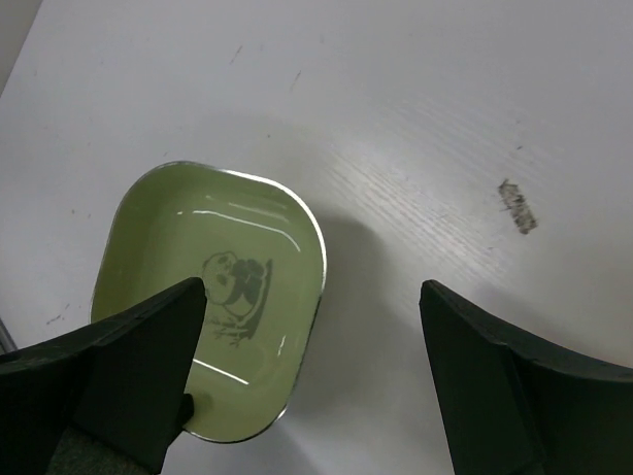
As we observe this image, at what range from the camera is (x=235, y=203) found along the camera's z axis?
0.845ft

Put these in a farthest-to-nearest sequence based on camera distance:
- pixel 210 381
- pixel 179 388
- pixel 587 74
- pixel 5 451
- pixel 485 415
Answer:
pixel 210 381 → pixel 587 74 → pixel 179 388 → pixel 485 415 → pixel 5 451

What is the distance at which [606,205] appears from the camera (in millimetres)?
197

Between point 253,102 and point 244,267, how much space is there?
0.431 ft

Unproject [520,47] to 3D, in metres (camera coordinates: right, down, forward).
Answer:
(0.114, -0.107, 0.222)

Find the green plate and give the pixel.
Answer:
(204, 332)

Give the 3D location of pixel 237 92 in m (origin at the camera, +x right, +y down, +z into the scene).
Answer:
(-0.062, -0.114, 0.317)

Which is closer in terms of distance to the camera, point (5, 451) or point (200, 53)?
point (5, 451)

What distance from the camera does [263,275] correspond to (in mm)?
255

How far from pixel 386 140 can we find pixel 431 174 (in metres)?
0.037

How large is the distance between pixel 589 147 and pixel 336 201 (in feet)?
0.475

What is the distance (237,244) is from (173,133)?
14.5cm

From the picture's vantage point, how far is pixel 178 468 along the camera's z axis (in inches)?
12.36

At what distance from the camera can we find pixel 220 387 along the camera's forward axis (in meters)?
0.250

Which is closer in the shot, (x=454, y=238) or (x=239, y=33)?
(x=454, y=238)

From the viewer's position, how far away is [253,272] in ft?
0.845

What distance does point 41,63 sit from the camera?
45.4 cm

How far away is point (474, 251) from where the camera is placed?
225 millimetres
